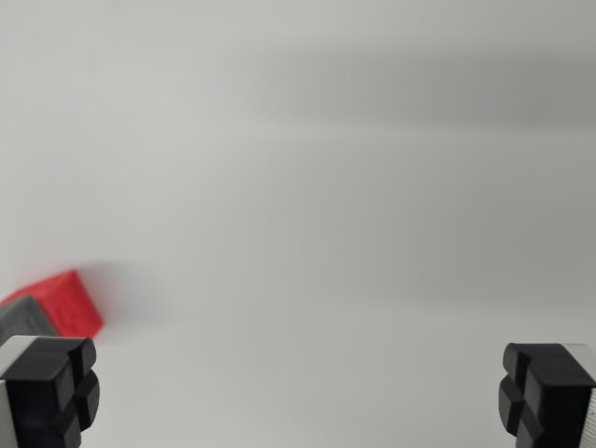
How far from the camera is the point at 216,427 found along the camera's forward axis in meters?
0.449

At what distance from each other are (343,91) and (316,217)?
0.314ft

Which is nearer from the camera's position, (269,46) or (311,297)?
(269,46)

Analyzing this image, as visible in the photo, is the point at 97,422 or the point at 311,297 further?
the point at 97,422

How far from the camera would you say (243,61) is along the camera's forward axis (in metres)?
0.361

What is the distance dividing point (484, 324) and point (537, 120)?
163 mm

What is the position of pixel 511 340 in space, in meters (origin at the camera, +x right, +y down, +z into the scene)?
(0.174, 0.094, 0.415)

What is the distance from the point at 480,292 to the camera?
0.404m

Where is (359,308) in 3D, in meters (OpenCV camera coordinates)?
(0.049, 0.068, 0.412)

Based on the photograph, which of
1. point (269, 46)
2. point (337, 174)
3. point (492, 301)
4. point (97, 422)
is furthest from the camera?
point (97, 422)

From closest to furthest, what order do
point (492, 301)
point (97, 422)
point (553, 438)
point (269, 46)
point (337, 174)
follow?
point (553, 438) < point (269, 46) < point (337, 174) < point (492, 301) < point (97, 422)

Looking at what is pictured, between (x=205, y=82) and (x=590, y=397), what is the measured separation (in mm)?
325

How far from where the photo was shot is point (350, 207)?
0.388 meters

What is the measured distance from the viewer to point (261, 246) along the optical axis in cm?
40.0

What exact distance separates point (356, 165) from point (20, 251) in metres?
0.269

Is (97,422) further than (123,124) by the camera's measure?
Yes

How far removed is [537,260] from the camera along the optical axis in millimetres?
394

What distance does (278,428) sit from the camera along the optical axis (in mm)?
447

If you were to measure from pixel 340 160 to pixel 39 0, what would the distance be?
9.23 inches

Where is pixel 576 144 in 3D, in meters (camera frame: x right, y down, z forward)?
(0.201, -0.058, 0.367)

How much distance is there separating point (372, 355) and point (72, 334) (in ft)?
0.762

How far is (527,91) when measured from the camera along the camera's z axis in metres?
0.358

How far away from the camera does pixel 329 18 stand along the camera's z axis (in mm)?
350
